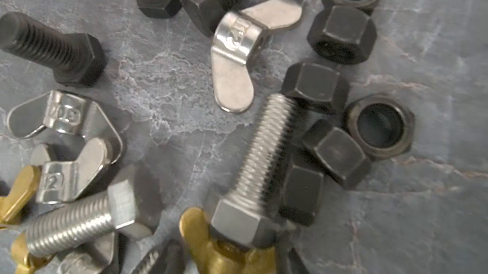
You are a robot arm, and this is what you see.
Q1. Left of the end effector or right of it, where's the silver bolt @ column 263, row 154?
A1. Going by the photo, right.

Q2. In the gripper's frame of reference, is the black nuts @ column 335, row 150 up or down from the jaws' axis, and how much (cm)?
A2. In the gripper frame, the vertical correction needed to align with the black nuts @ column 335, row 150 is 3.6 centimetres up.

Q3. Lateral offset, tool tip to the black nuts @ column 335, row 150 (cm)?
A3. Maybe 3.6 centimetres right.

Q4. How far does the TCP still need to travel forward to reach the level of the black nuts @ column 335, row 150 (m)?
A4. 0.008 metres.

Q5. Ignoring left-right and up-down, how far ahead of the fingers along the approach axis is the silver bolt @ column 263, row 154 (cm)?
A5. Something like 1.6 centimetres.

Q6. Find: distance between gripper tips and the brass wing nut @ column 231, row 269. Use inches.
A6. Around 0.2 inches to the brass wing nut @ column 231, row 269.

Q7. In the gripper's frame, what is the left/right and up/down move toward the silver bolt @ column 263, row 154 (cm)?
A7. Aligning the claw with the silver bolt @ column 263, row 154 in the tool frame takes 1.5 centimetres right and 2.9 centimetres up.

